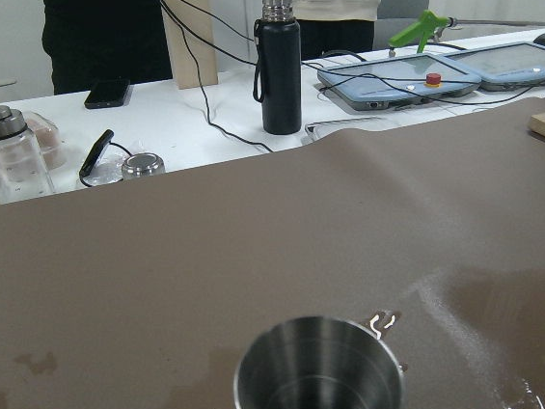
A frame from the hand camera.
Which sits closer to the camera, the spot at pixel (110, 177) or the spot at pixel (236, 251), in this frame? the spot at pixel (236, 251)
Give me the direct distance from the spot at pixel (180, 153) to the spot at pixel (481, 81). [m] approximately 0.65 metres
What's the depth to the spot at pixel (180, 153), in m? approximately 0.76 metres
